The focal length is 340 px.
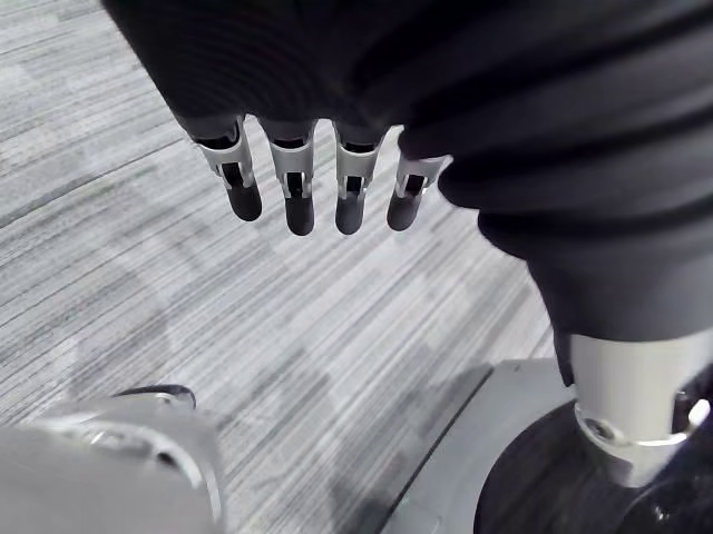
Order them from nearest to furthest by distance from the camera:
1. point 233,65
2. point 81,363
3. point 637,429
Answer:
1. point 233,65
2. point 637,429
3. point 81,363

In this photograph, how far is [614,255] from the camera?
0.053 metres

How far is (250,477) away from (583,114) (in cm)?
63.7

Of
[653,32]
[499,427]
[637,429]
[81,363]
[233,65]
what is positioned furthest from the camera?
[499,427]

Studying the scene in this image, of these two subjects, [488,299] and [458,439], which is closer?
[458,439]

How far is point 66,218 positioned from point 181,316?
218 millimetres

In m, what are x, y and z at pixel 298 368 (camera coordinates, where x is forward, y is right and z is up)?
(0.607, -0.121, -0.166)

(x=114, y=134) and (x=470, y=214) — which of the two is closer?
(x=114, y=134)

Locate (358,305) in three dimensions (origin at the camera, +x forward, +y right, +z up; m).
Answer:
(0.682, -0.014, -0.058)

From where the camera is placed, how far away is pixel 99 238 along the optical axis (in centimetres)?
51.8

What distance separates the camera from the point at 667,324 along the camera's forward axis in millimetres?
71

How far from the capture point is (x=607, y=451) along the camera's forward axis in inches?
4.27

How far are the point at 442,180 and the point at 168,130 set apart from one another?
26.88 inches

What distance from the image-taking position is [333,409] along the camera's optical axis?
61.8cm

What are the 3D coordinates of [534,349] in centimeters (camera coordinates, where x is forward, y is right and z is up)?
(86.6, 43.6, -18.8)

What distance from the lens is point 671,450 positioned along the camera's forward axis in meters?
0.104

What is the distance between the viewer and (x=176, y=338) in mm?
535

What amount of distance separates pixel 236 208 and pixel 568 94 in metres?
0.151

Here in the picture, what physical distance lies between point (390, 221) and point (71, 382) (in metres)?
0.548

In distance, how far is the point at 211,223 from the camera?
1.949 ft

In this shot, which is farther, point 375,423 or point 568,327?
point 375,423

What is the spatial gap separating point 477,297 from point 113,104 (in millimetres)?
819

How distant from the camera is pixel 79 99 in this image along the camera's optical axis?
54.5 cm
